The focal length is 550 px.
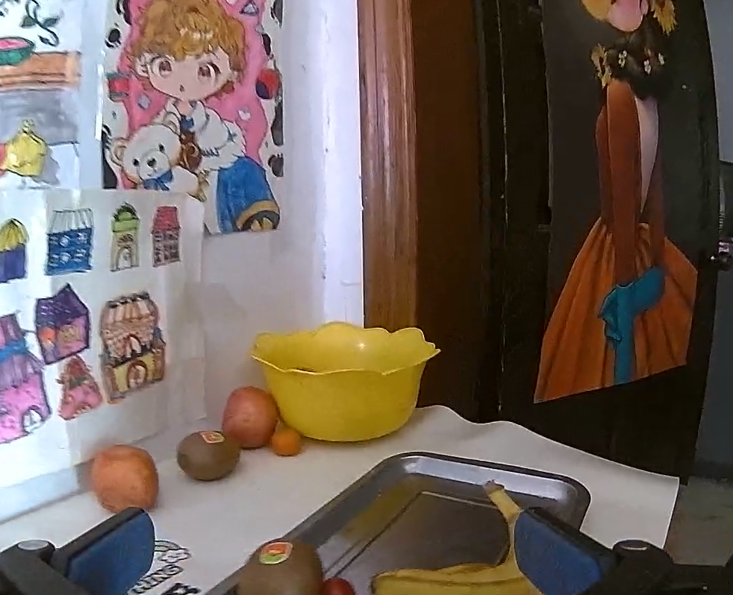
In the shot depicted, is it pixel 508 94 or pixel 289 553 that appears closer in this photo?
pixel 289 553

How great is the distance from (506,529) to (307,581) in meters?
0.191

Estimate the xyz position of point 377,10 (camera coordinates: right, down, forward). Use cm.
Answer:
(1.9, -38.5, 67.7)

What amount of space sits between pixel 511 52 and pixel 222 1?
0.494 metres

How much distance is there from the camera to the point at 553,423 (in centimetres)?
102.2

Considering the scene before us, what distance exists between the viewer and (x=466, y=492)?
49.0cm

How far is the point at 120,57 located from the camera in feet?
1.603

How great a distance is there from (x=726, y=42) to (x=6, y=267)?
2.560 metres

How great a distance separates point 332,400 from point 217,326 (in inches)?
6.61

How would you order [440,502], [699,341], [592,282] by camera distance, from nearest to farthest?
1. [440,502]
2. [592,282]
3. [699,341]

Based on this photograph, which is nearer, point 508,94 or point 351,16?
point 351,16

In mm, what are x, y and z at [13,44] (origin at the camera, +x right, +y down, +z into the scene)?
(-305, -241, 391)

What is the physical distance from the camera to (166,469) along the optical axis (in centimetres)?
54.0

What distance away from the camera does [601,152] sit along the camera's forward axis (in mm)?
986

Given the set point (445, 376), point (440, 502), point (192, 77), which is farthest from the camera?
point (445, 376)

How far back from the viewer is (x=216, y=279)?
62.4 centimetres

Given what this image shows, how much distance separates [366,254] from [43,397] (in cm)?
44.2

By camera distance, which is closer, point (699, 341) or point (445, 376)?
point (445, 376)

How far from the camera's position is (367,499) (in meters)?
0.478

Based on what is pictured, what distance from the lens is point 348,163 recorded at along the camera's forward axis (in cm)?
74.1

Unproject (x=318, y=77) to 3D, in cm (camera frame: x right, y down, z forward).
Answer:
(-6.2, -30.7, 73.4)

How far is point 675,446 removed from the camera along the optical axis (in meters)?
1.324

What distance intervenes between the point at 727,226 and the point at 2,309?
7.251 ft
